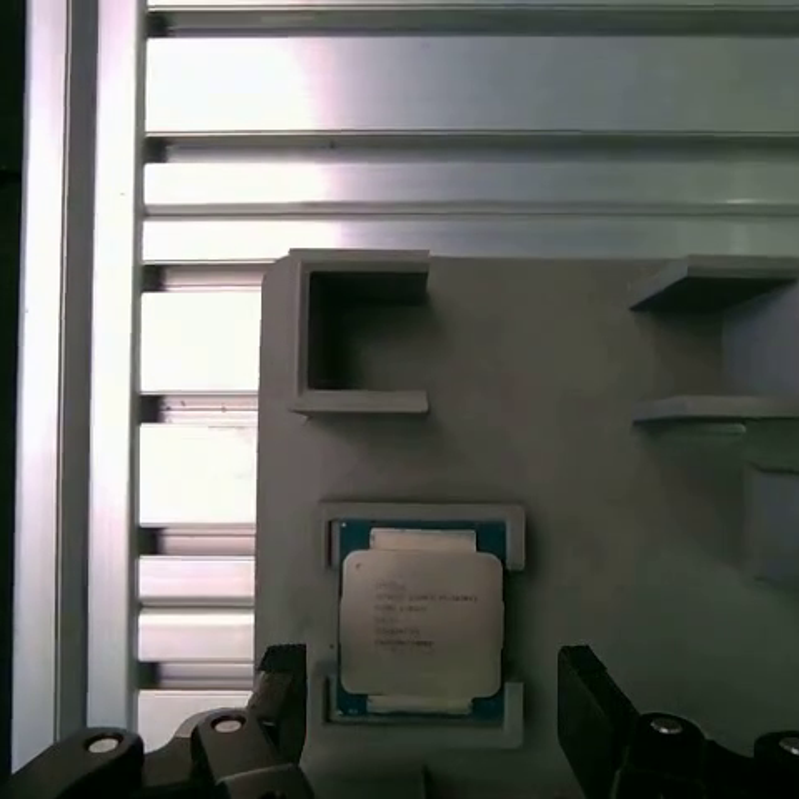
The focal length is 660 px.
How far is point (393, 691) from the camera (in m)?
0.174
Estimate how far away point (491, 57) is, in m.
0.203
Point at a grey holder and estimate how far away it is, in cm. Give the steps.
Position in the image: (763, 300)
Edges: (726, 257), (731, 419)
Span in pixels = sqrt((731 - 726)**2 + (419 - 257)**2) = 162 px
Real span ~ 3.8 cm
Depth = focal length * real span / span in pixels = 660 * 3.8 / 162 = 15.5 cm
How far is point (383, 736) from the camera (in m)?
0.177
